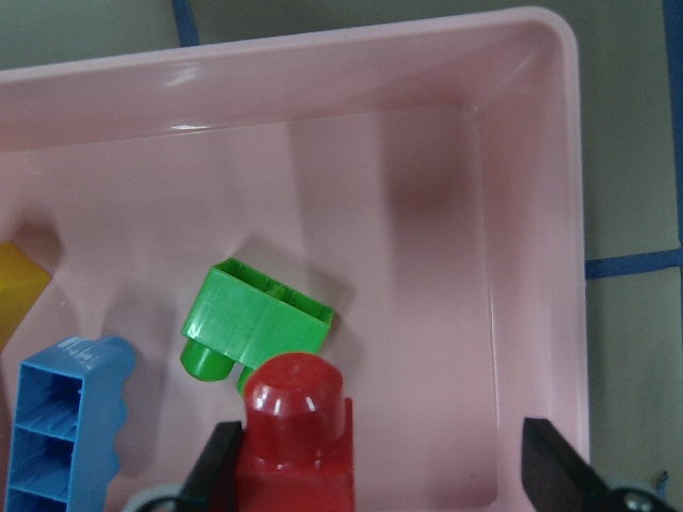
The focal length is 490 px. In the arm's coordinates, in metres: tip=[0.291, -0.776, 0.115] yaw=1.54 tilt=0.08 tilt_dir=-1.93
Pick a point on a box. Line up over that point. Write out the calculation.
Box: at (390, 168)
Going straight down, the gripper lands at: (382, 350)
Offset right in the picture ~ 0.005 m
Offset up in the picture ~ 0.097 m
Picture right, in the arm's axes = (cos(yaw), sin(yaw)) = (cos(1.54), sin(1.54)) = (0.031, 1.000)
Picture up, in the arm's axes = (-sin(yaw), cos(yaw)) = (-1.000, 0.031)
Move = offset right * picture right + offset up * picture up = 0.005 * (0.031, 1.000) + 0.097 * (-1.000, 0.031) = (-0.097, 0.008) m
Target = tip + move = (0.291, -0.776) + (-0.097, 0.008) = (0.194, -0.768) m
Distance to move = sqrt((-0.097)**2 + 0.008**2) = 0.097 m
Lined up to begin with (within 0.02 m)? 0.097 >= 0.02, so no
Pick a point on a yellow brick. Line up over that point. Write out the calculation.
Yellow brick: at (25, 280)
Going straight down, the gripper lands at: (382, 350)
Offset right in the picture ~ -0.188 m
Offset up in the picture ~ 0.042 m
Picture right, in the arm's axes = (cos(yaw), sin(yaw)) = (cos(1.54), sin(1.54)) = (0.031, 1.000)
Picture up, in the arm's axes = (-sin(yaw), cos(yaw)) = (-1.000, 0.031)
Move = offset right * picture right + offset up * picture up = -0.188 * (0.031, 1.000) + 0.042 * (-1.000, 0.031) = (-0.048, -0.187) m
Target = tip + move = (0.291, -0.776) + (-0.048, -0.187) = (0.243, -0.963) m
Distance to move = sqrt((-0.048)**2 + (-0.187)**2) = 0.193 m
Lined up to begin with (within 0.02 m)? 0.193 >= 0.02, so no
